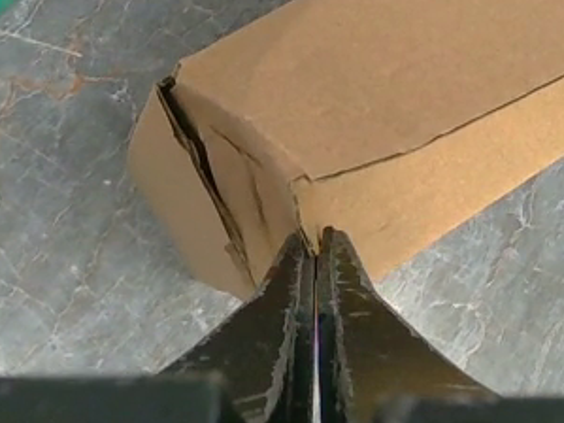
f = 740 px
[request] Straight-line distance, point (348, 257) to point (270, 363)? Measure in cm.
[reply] 4.5
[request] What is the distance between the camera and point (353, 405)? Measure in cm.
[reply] 7.1
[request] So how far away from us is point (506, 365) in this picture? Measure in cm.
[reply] 37.6
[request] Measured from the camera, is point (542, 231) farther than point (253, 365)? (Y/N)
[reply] Y
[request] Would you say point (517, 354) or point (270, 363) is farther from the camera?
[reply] point (517, 354)
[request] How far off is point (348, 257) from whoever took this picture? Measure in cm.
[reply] 12.8
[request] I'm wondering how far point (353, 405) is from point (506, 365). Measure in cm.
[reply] 32.9
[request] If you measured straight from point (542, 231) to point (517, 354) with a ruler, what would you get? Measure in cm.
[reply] 6.5
